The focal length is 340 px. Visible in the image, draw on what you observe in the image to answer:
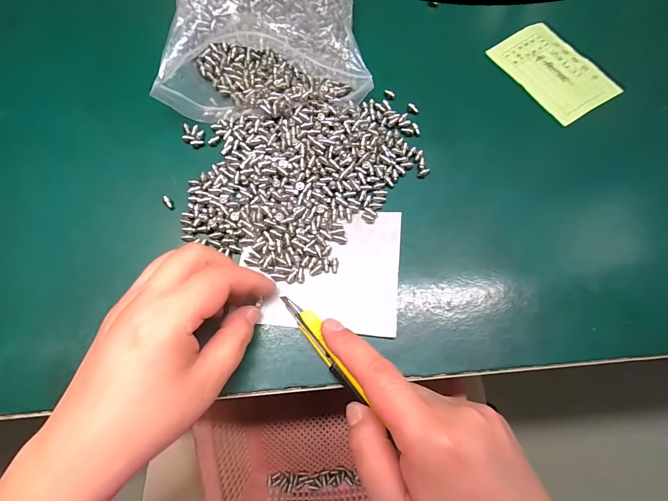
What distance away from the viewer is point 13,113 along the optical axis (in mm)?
639

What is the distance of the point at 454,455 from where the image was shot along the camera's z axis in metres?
0.15

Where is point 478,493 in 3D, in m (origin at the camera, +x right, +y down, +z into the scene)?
(0.061, 0.102, 0.143)

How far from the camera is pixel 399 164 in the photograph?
0.26 meters

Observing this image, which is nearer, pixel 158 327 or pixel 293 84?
pixel 158 327

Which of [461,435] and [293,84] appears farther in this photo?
[293,84]

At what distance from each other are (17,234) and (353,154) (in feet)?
2.76

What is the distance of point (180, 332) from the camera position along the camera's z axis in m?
0.16

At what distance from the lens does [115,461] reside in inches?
5.97

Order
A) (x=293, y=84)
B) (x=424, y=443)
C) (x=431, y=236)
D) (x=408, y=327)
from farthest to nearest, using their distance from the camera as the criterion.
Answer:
(x=293, y=84), (x=431, y=236), (x=408, y=327), (x=424, y=443)

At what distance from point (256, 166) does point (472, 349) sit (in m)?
0.20

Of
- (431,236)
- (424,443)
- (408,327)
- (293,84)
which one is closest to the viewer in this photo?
(424,443)

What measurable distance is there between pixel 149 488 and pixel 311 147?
38.4 cm

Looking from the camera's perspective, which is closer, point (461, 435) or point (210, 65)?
point (461, 435)

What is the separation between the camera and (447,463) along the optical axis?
14.5 cm

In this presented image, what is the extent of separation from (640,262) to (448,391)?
0.39 metres

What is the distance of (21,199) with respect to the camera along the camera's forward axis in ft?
2.32

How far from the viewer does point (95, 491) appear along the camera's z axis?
0.15m

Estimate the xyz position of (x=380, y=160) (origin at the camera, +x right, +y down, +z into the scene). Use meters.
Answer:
(0.035, -0.069, 0.258)

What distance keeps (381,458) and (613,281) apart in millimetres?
545

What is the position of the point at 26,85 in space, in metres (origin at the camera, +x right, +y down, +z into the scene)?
(-0.582, -0.313, 0.639)

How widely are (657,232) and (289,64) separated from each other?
20.85 inches

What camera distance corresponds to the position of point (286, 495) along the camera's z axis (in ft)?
1.13
